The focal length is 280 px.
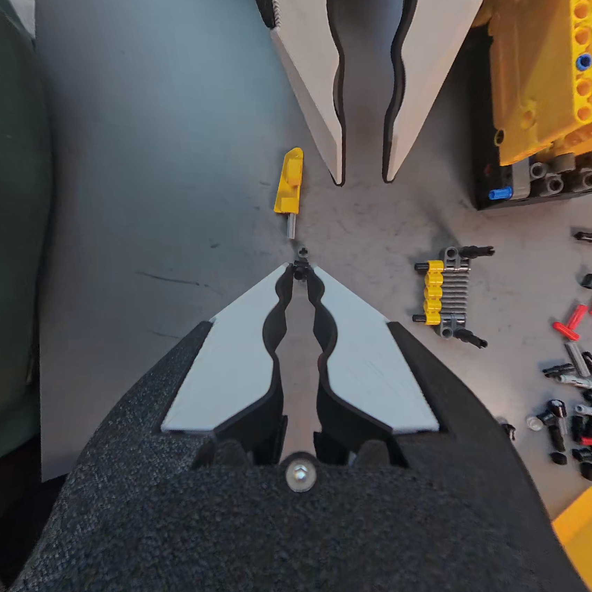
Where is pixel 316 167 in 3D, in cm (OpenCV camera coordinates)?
(1.3, -7.9, 16.9)

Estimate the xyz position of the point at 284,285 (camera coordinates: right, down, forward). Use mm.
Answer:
(-4, -5, 121)

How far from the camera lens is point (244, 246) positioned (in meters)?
0.178

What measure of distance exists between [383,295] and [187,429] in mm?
141

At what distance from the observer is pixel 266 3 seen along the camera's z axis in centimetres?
9.4

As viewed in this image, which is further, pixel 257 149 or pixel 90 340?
pixel 90 340

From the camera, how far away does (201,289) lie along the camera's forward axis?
0.183 meters

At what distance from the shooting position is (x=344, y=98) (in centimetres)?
16.3

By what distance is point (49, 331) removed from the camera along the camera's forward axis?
193mm

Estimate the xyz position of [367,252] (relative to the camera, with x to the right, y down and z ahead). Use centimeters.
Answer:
(4.5, -2.8, 17.3)

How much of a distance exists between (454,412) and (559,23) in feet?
0.445

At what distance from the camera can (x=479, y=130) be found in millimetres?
152

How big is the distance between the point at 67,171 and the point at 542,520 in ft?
0.839

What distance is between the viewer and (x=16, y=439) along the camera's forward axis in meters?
0.210

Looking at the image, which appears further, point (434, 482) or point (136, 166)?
point (136, 166)

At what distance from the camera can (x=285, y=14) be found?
0.095 m

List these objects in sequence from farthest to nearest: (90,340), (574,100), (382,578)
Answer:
1. (90,340)
2. (574,100)
3. (382,578)

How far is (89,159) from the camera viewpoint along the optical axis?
0.177m

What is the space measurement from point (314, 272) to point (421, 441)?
0.080 m

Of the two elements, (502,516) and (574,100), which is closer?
(502,516)

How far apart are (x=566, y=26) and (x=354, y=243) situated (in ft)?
0.376

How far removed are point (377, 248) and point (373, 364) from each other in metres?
0.110

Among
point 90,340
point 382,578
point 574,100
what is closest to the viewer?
point 382,578
